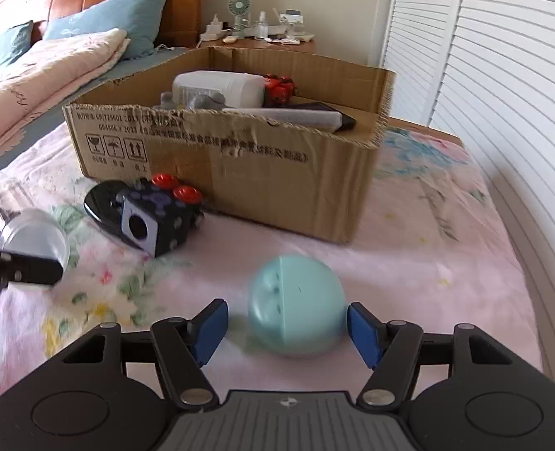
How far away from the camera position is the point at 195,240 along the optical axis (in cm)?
20.0

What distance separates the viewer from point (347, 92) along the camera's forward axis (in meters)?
0.356

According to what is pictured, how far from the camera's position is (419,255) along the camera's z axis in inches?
7.72

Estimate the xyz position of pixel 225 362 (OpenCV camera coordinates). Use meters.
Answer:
(-0.026, 0.067, 0.141)

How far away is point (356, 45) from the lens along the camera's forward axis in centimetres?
126.3

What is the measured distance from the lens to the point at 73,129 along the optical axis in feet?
0.700

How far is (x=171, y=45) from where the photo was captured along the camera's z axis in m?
1.117

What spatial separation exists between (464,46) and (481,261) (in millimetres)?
541

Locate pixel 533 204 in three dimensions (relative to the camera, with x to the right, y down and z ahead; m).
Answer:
(0.339, -0.031, 0.306)

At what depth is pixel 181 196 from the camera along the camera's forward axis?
0.190 meters

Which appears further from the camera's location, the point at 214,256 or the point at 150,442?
the point at 214,256

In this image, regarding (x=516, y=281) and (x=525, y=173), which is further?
(x=525, y=173)

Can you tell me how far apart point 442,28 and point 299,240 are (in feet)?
2.495

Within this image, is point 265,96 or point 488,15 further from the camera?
point 488,15

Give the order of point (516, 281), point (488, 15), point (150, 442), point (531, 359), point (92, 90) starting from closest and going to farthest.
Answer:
point (150, 442) < point (531, 359) < point (516, 281) < point (92, 90) < point (488, 15)

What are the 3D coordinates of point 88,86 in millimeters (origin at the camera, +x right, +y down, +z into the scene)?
(-593, -439, 763)

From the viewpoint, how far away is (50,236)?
0.515 ft

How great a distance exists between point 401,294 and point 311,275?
0.240 ft

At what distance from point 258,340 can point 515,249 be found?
39.1cm

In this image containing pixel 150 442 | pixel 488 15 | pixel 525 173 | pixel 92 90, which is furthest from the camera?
pixel 488 15

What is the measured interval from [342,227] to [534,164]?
337 mm

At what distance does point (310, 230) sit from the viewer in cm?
19.6

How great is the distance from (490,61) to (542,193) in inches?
10.60
